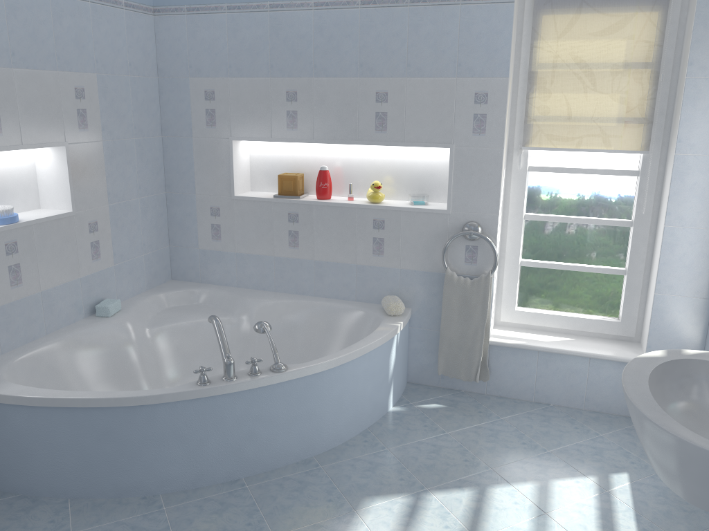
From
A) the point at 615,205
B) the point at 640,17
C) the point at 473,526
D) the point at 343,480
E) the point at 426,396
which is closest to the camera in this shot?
the point at 473,526

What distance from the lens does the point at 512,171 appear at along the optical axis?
127 inches

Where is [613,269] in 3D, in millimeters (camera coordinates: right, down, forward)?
(1342, 20, 3186)

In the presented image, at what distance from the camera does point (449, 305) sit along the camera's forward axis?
3.24 metres

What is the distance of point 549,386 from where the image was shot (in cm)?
324

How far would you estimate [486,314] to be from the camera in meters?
3.17

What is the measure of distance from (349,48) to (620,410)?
91.4 inches

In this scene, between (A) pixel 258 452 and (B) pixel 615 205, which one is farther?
(B) pixel 615 205

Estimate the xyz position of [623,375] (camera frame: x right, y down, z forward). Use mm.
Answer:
(721, 296, 1647)

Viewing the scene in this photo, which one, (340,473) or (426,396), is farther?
(426,396)

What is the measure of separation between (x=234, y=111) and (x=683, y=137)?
2.28m

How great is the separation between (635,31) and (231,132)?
83.8 inches

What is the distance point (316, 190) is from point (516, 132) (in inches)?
44.1

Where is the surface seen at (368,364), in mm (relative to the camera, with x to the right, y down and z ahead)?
(64, 472, 2918)

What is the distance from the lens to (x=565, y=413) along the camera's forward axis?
10.4 ft

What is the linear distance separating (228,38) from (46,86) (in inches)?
39.3

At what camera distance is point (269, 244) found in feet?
11.7

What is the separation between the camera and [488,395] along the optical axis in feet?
11.0

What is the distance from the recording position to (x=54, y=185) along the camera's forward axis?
3.01 metres

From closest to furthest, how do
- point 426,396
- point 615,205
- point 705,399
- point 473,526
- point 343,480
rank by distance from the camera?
point 705,399 < point 473,526 < point 343,480 < point 615,205 < point 426,396

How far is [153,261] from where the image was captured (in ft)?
12.0

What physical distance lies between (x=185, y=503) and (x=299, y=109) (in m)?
2.03

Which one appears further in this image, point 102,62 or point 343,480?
point 102,62
